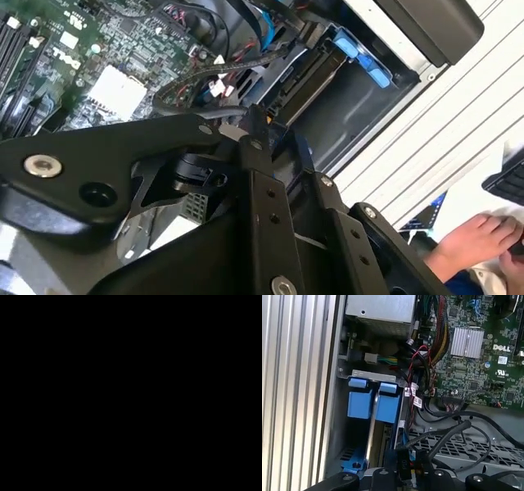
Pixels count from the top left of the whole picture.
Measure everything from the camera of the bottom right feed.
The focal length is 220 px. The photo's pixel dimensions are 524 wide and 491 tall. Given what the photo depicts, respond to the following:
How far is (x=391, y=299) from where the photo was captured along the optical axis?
20.3 centimetres

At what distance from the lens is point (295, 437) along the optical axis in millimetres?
397

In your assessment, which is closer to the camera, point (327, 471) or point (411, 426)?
point (327, 471)

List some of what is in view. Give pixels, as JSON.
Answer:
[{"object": "loose black wires", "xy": [450, 432]}]

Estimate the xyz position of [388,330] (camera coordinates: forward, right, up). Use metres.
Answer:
(0.266, -0.005, 0.075)

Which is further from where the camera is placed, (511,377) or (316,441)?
(316,441)

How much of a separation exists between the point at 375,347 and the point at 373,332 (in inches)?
1.20

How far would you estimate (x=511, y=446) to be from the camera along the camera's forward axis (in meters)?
0.363

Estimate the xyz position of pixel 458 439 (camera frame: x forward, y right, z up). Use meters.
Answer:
(0.361, 0.106, -0.076)

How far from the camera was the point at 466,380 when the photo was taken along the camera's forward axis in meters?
0.349

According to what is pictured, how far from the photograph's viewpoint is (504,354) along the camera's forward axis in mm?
342

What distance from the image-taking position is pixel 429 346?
0.344 meters

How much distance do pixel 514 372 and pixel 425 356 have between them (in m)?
0.162

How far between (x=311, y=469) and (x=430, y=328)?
32.3cm

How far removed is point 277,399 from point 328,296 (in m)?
0.199

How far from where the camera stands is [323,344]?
0.377m

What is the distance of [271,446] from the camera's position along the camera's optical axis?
1.321ft

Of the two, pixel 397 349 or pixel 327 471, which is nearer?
pixel 327 471
